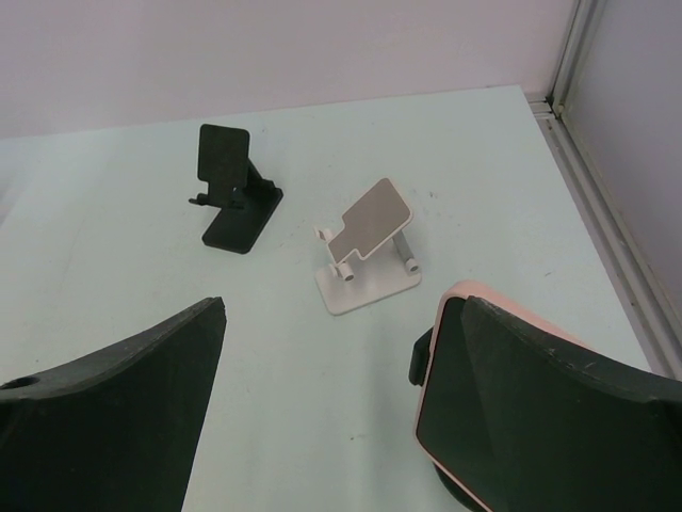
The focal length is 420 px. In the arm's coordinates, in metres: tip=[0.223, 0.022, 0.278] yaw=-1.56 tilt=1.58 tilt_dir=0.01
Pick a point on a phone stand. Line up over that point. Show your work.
Phone stand: pixel (373, 267)
Going straight down, the gripper lands at: (386, 477)
Error right in the image: about -0.003 m
Error up in the image: about 0.220 m
Image right, in the arm's axes = (cos(yaw), sin(yaw)) = (cos(-1.56), sin(-1.56)) = (0.011, -1.000)
Image up, in the arm's axes = (-sin(yaw), cos(yaw)) = (1.000, 0.011)
Move = error right * image right + error up * image up = -0.003 * (0.011, -1.000) + 0.220 * (1.000, 0.011) = (0.220, 0.005) m
Goal = tip + move = (0.223, 0.022) + (0.220, 0.005) = (0.443, 0.027) m
Distance to move = sqrt(0.220^2 + 0.005^2) = 0.220 m
Lined up before the move (within 0.02 m)? 0.220 >= 0.02, so no
